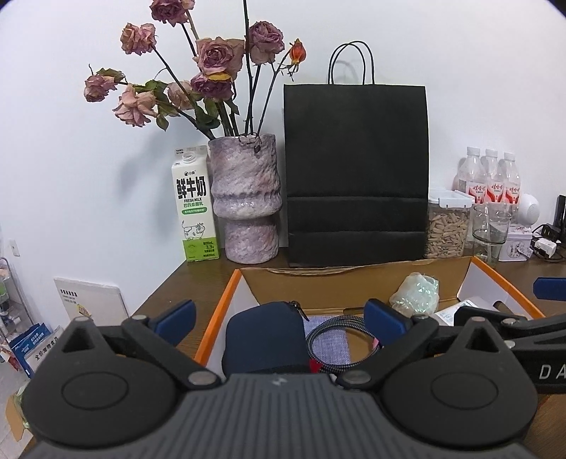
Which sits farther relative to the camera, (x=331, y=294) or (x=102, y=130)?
(x=102, y=130)

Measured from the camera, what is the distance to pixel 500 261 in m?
0.413

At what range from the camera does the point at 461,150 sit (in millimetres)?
479

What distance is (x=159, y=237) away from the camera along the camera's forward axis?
658 mm

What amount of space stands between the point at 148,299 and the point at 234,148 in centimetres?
29.6

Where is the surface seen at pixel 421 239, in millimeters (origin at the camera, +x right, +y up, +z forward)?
(263, -7, 445)

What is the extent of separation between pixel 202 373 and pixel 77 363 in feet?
0.125

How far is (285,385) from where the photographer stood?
5.7 centimetres

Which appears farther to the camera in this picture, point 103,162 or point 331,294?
point 103,162

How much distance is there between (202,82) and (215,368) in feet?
1.167

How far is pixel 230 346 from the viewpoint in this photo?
209 millimetres

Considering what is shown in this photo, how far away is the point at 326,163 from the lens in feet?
1.426

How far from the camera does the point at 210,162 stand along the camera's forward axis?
0.498 meters

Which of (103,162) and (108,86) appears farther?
(103,162)

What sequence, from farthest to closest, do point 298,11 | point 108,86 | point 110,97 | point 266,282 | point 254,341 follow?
point 110,97, point 298,11, point 108,86, point 266,282, point 254,341

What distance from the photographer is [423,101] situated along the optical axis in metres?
0.360

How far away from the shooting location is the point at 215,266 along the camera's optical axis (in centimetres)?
51.5

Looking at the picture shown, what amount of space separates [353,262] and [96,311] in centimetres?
92.9

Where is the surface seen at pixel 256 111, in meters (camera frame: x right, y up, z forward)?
(-0.052, 0.263, 0.514)

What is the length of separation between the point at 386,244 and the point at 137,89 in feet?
1.668

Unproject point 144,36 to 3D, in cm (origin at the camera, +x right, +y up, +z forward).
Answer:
(-22.9, 33.6, 30.5)

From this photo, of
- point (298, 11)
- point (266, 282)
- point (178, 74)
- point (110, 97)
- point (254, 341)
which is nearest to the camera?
point (254, 341)

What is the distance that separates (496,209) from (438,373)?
0.605 m
